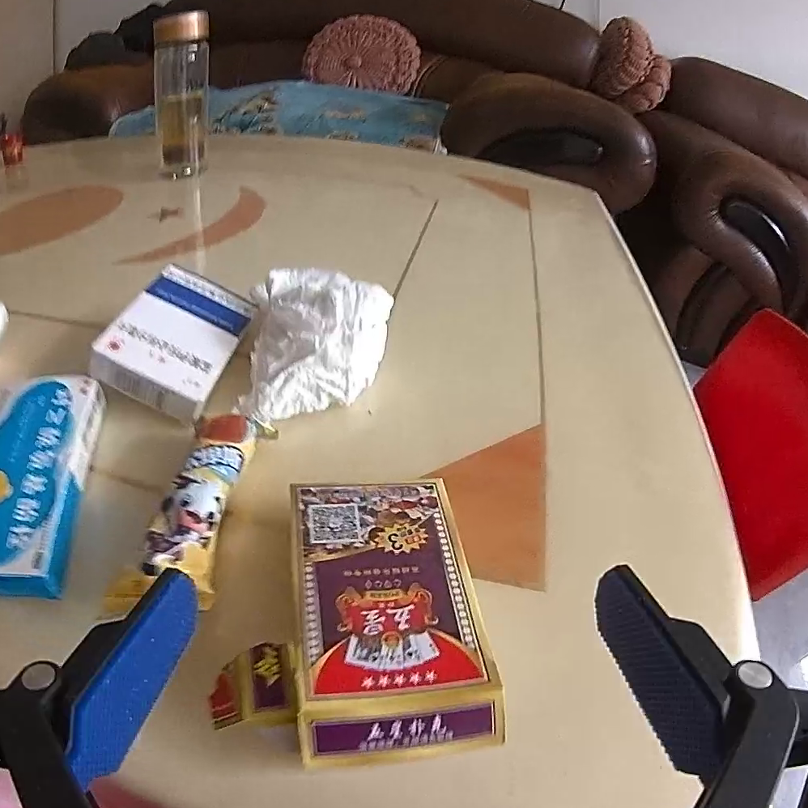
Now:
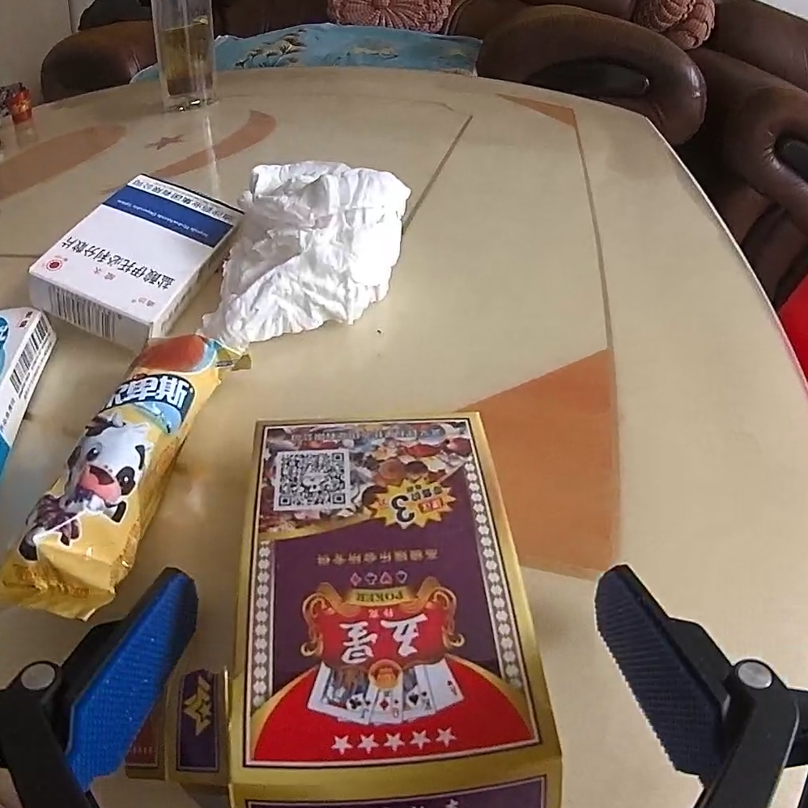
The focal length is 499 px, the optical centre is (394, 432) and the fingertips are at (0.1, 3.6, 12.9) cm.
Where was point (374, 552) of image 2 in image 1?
[379, 568]
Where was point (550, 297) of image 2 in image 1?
[499, 382]
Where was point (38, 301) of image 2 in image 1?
[96, 372]
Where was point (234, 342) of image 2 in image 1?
[264, 419]
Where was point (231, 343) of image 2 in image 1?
[263, 420]
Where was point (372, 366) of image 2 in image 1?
[365, 439]
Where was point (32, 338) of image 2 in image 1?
[93, 403]
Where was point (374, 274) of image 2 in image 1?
[366, 368]
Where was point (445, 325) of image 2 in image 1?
[418, 407]
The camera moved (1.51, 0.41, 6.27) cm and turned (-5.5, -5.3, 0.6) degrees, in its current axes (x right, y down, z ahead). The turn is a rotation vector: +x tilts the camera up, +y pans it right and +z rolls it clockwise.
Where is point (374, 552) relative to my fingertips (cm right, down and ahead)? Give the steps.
Match in image 1: (379, 568)
Lens distortion: small
Without the rotation = (379, 568) rotated by (5.5, 5.3, -0.6) degrees = (426, 518)
Disparity in x = 426 - 374 = 52 px
Pixels from centre = 426 - 394 = 32 px
Depth = (focal length × move right - pixels from centre × move ahead) / disparity = (499 × 1.51 - 32 × 6.27) / 52 = (753.49 - 200.64) / 52 = 552.85 / 52 = 10.6 cm
Right of the camera = (x - centre x) × depth / focal length = (374 - 394) × 10.6 / 499 = -0.4 cm
Down from the camera = (y - centre y) × depth / focal length = (552 - 432) × 10.6 / 499 = 2.5 cm
Offset = (right, down, depth) - fingertips = (-0.4, 2.5, 10.6) - (0.1, 3.6, 12.9) = (-0.5, -1.1, -2.3) cm
Would closing now pinch that exact spot? maybe
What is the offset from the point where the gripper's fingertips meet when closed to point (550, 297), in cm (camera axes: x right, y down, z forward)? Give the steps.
Match in image 1: (499, 382)
Lens distortion: too large to triangulate
Depth ≈ 20.4 cm
Right of the camera ≈ 6.8 cm
Down from the camera ≈ -5.9 cm
Offset = (right, down, depth) - fingertips = (6.8, -5.9, 20.4) - (0.1, 3.6, 12.9) = (6.7, -9.5, 7.5) cm
Would closing now pinch that exact spot? no
